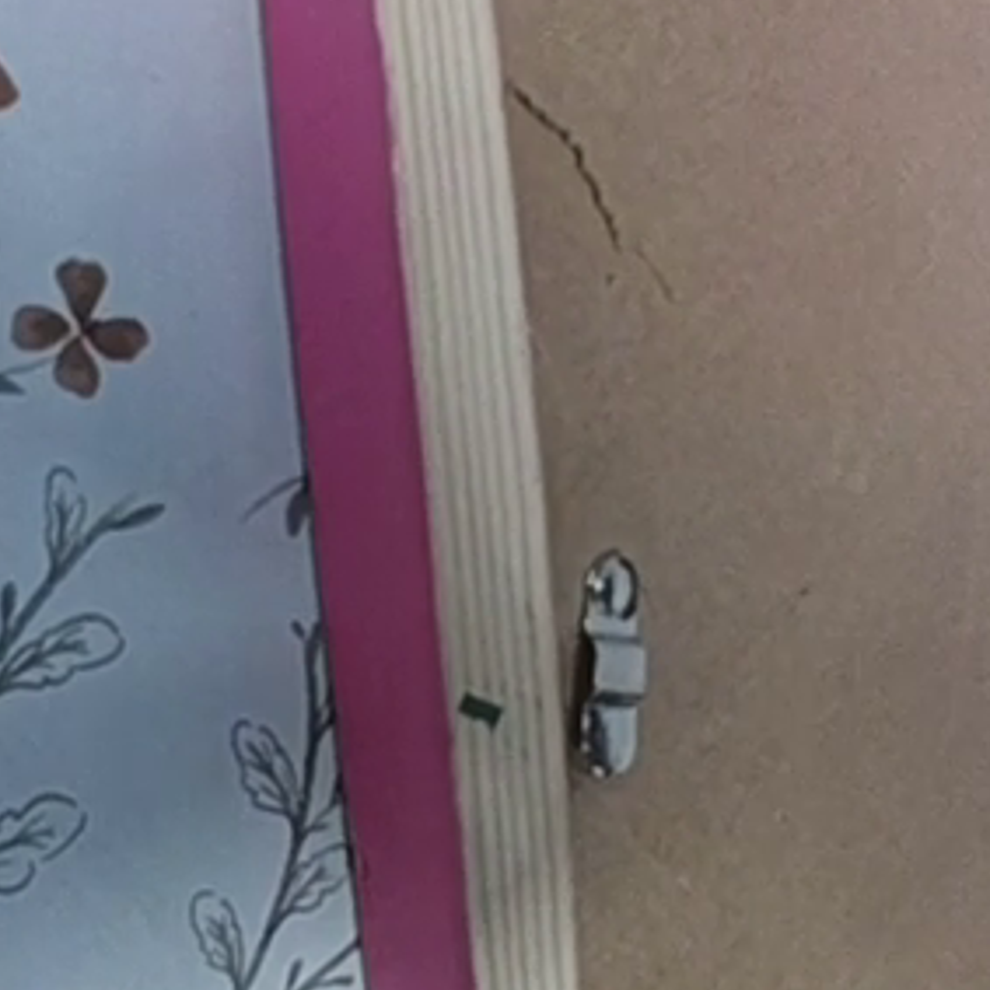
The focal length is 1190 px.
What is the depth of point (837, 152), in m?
0.154
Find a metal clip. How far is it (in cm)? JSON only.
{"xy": [610, 666], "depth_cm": 12.8}
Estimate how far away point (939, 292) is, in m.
0.172
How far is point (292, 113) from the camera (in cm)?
11.2
